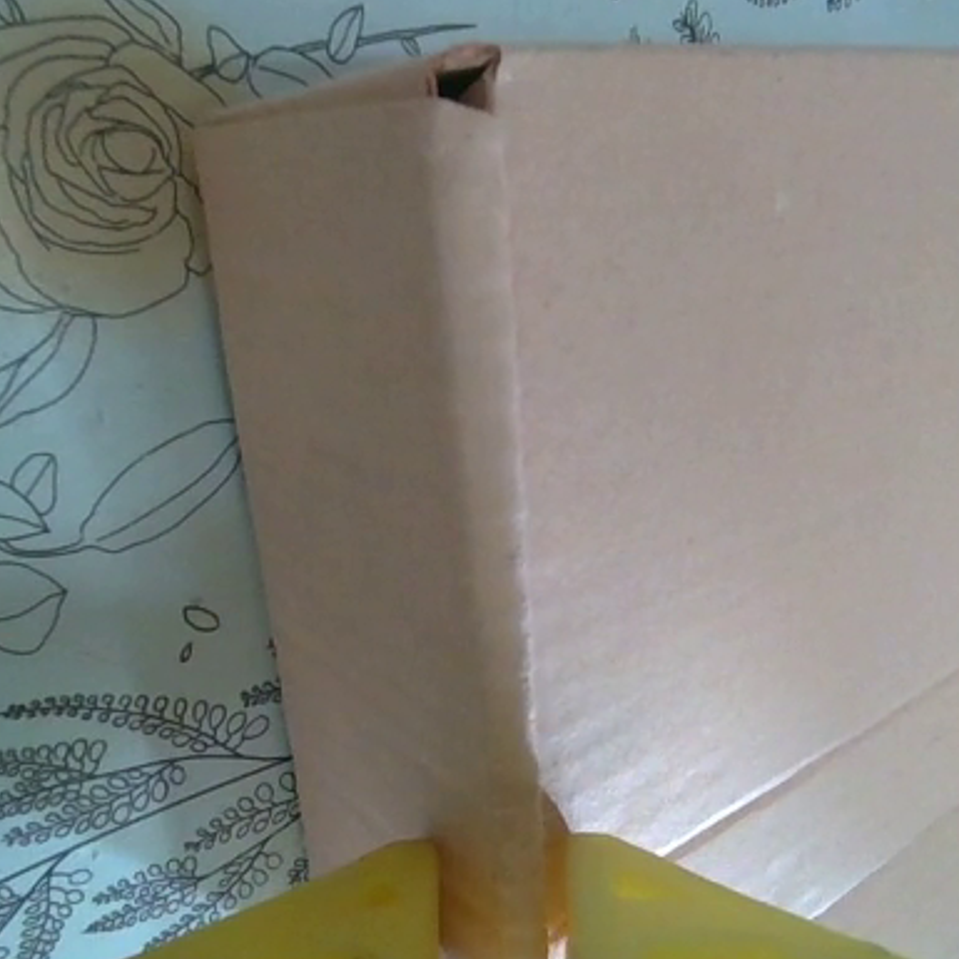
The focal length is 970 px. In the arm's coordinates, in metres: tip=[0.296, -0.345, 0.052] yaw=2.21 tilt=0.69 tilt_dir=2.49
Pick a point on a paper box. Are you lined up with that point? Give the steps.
Paper box: at (703, 402)
Where the gripper would land, going straight down: (505, 889)
Error right in the picture ≈ 0.017 m
Error up in the picture ≈ 0.046 m
Picture right, in the arm's axes = (cos(yaw), sin(yaw)) = (cos(2.21), sin(2.21)) = (-0.597, 0.803)
Picture up, in the arm's axes = (-sin(yaw), cos(yaw)) = (-0.803, -0.597)
Move = error right · picture right + error up · picture up = 0.017 · (-0.597, 0.803) + 0.046 · (-0.803, -0.597) = (-0.047, -0.014) m
Target = tip + move = (0.296, -0.345) + (-0.047, -0.014) = (0.249, -0.359) m
Distance to move = √((-0.047)² + (-0.014)²) = 0.049 m
Lined up (within 0.02 m)? 0.049 ≥ 0.02, so no
